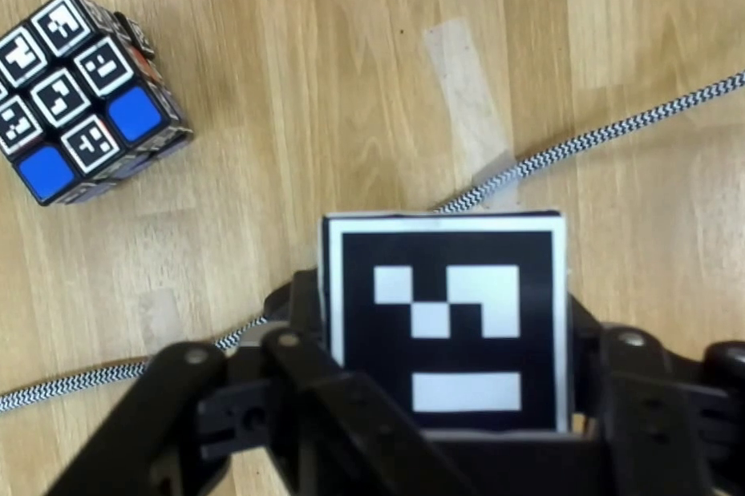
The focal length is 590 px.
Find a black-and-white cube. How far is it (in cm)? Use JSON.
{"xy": [443, 282], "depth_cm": 13.5}
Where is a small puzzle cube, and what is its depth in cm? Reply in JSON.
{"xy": [62, 90], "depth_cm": 19.8}
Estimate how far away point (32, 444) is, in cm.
27.2
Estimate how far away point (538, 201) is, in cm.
25.5
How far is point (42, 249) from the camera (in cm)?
26.1
